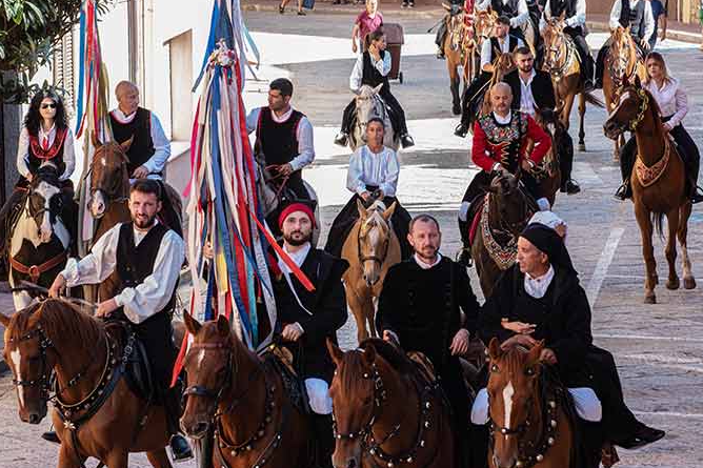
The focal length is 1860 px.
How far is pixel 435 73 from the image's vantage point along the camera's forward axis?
126ft

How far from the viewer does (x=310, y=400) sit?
10651mm

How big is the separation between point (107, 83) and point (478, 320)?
6663 mm

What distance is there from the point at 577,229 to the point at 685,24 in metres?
25.4

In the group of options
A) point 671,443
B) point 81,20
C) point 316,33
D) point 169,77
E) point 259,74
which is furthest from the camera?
point 316,33

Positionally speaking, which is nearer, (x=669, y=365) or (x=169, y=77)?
(x=669, y=365)

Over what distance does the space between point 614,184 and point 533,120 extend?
9.25m

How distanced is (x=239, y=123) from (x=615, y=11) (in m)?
19.8

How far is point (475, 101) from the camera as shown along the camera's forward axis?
2344cm

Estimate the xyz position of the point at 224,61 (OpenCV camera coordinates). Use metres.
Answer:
(-0.79, -1.08, 11.60)

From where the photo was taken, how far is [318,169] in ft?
88.7

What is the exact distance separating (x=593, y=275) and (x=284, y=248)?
31.1 feet

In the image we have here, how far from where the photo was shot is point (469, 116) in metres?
23.8

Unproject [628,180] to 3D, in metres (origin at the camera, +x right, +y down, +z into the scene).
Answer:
(2.88, -0.56, 19.31)

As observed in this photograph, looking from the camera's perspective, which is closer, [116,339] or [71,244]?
[116,339]

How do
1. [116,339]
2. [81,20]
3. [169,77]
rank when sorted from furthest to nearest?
1. [169,77]
2. [81,20]
3. [116,339]

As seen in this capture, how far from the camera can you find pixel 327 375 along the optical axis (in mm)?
10810

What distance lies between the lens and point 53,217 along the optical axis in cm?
1527

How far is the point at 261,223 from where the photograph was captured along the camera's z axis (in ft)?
37.8

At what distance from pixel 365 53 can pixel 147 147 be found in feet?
28.3

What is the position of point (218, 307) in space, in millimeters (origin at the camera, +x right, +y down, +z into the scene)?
(-811, 449, 11296)

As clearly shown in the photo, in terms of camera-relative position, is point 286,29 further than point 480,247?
Yes

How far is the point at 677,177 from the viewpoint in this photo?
18.9m
